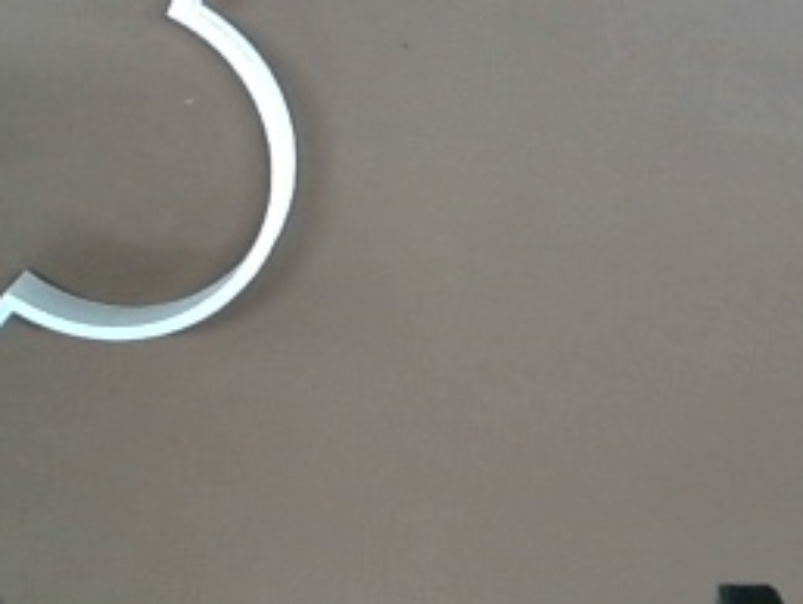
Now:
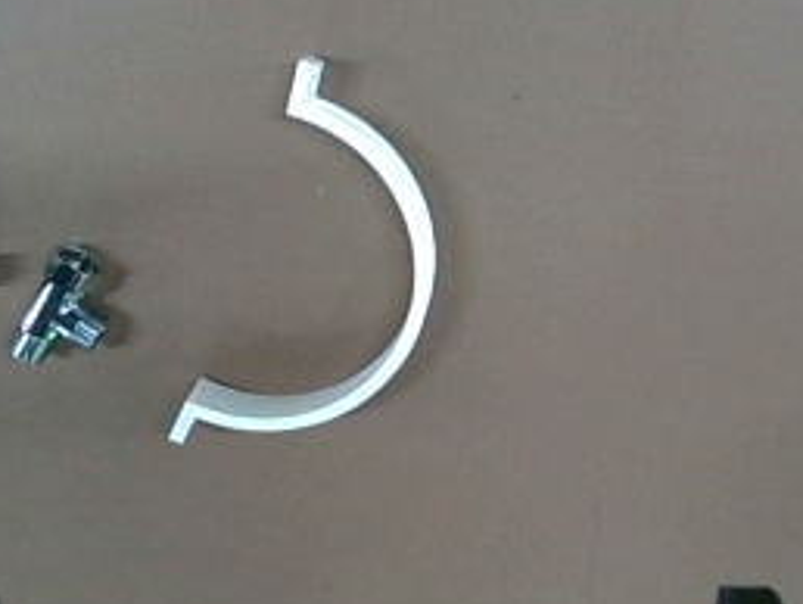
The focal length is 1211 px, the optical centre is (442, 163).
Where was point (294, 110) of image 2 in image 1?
[175, 12]
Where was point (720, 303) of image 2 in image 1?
[568, 290]
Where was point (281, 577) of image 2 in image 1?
[72, 490]
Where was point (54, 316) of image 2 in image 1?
out of view
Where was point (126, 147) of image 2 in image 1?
out of view
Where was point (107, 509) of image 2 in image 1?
out of view
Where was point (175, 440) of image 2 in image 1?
out of view
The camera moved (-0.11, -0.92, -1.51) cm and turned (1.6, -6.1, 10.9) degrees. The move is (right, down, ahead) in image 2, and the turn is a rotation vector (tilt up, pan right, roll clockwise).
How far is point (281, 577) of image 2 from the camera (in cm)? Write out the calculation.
In image 1: (72, 490)
Lens distortion: small
With the camera's turn undone = (72, 490) rotated by (-1.6, 6.1, -10.9) degrees = (276, 569)
Parallax in y = 569 - 577 = -8 px, too small to triangulate
Depth by eye: about 60.0 cm
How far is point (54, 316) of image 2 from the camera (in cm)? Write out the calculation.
In image 1: out of view, so can't triangulate
Depth by eye: about 56.6 cm
